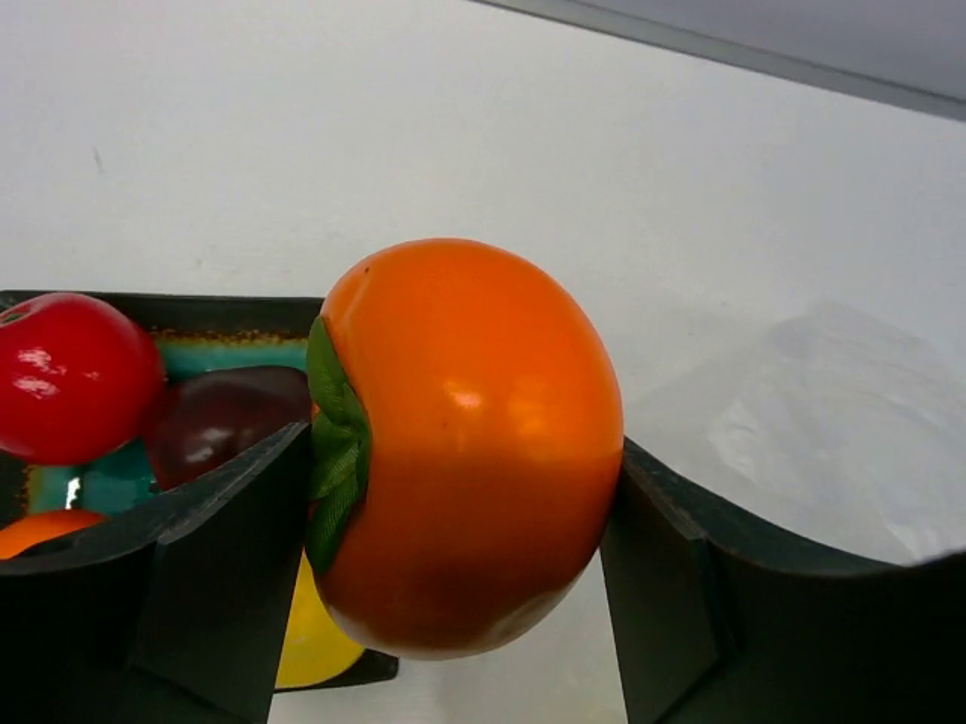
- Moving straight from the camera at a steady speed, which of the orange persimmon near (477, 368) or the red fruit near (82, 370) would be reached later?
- The red fruit.
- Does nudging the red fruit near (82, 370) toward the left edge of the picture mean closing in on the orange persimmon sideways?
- No.
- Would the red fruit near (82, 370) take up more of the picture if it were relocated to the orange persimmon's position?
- Yes.
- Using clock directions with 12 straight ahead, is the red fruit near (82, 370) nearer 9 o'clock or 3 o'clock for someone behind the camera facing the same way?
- 9 o'clock.
